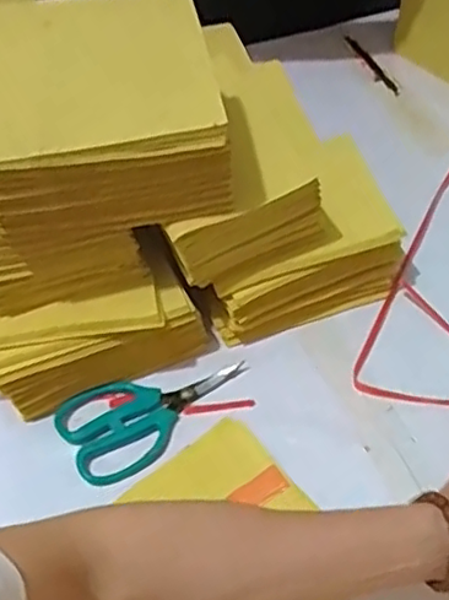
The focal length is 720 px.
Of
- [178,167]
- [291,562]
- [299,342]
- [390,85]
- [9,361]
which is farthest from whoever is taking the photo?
[390,85]

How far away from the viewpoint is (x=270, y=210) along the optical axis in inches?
21.84

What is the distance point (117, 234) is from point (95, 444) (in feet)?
0.53

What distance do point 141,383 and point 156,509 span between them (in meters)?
0.26

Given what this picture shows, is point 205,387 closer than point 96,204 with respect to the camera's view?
No

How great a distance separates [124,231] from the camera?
541mm

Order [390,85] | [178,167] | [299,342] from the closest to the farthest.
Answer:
[178,167] < [299,342] < [390,85]

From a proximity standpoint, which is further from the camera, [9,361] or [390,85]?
[390,85]

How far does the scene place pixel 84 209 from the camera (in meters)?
0.52

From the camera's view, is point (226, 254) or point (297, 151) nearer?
point (226, 254)

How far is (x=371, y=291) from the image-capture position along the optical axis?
65.0cm

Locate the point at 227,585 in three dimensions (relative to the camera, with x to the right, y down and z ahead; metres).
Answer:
(0.001, 0.148, 0.360)

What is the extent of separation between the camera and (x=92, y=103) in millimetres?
562

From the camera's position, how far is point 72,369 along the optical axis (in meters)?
0.58

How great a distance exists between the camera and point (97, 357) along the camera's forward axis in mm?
579

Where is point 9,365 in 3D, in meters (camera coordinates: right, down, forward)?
(-0.158, 0.050, 0.558)

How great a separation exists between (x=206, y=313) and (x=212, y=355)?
3.6 centimetres

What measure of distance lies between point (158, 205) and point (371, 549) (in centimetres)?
27.8

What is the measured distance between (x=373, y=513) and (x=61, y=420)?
28.8 cm

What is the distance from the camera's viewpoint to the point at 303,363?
612mm

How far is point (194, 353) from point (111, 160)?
0.20 m

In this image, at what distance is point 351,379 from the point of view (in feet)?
1.96

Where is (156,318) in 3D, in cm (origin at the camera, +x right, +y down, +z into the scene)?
(-5.2, 1.6, 57.6)
